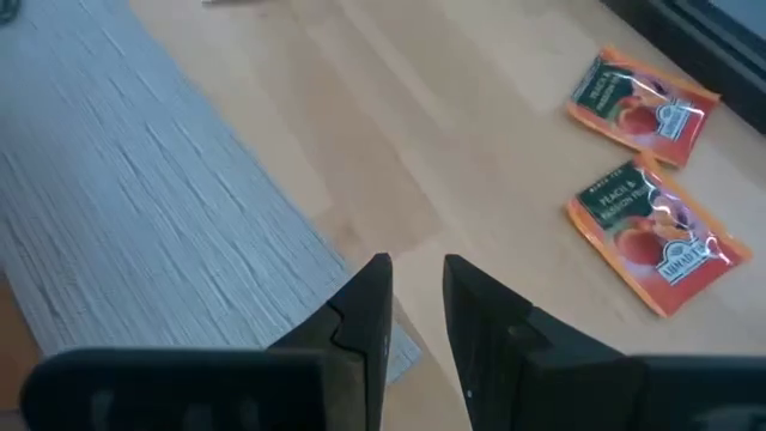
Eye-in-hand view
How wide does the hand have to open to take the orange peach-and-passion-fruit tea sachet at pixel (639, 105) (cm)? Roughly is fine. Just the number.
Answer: 8
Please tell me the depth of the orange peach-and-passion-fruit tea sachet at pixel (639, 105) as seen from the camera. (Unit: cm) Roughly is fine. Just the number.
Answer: 24
